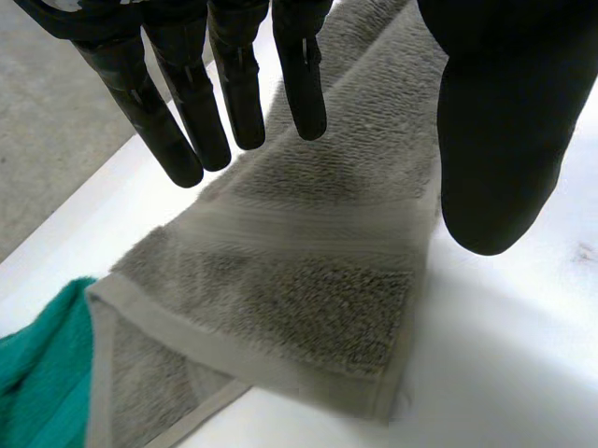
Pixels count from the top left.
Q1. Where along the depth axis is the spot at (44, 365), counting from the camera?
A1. 28.8cm

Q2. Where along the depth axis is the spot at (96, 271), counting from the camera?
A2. 39.3cm

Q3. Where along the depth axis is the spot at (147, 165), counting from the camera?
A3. 51.7cm

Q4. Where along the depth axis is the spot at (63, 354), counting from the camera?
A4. 28.6cm

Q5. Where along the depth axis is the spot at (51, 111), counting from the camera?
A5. 56.8cm

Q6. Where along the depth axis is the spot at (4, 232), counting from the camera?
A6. 57.7cm

